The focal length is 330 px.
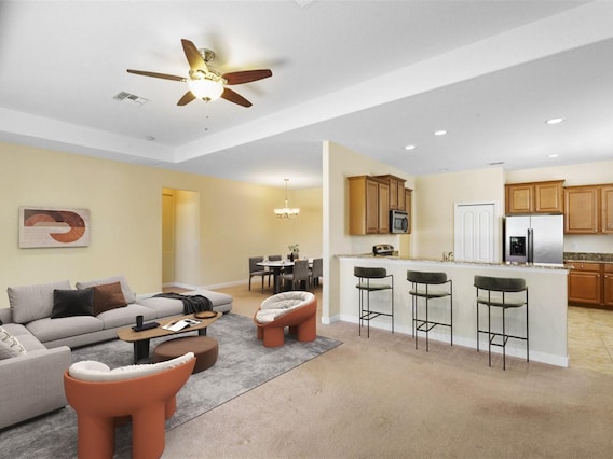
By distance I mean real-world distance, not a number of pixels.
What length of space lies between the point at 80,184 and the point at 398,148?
552 cm

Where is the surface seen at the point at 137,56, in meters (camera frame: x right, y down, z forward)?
(-1.65, -1.69, 3.17)

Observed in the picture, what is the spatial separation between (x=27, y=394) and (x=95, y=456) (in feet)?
2.93

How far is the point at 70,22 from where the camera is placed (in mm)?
2672

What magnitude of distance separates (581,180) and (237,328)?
271 inches

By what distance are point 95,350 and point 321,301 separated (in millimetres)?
3769

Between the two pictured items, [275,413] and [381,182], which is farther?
[381,182]

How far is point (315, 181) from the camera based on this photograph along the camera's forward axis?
28.1ft

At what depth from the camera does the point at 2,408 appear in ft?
7.42

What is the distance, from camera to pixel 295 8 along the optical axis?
254 centimetres

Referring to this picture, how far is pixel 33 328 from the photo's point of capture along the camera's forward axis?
138 inches

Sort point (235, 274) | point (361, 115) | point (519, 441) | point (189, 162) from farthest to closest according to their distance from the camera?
point (235, 274) > point (189, 162) > point (361, 115) > point (519, 441)

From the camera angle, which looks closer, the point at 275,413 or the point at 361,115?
the point at 275,413

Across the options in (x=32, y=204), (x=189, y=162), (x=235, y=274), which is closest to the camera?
(x=32, y=204)

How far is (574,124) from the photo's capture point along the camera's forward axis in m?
4.25

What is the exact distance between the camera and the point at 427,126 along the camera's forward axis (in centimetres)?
434

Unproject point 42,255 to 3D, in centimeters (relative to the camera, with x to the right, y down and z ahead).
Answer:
(-430, 43, 526)

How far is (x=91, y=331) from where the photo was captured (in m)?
3.78

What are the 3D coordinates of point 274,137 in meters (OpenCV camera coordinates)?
(-0.46, -1.34, 4.75)

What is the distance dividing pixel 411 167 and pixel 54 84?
598 cm

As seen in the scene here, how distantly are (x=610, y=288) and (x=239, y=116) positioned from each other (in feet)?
22.2

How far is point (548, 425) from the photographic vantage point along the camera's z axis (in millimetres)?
2429
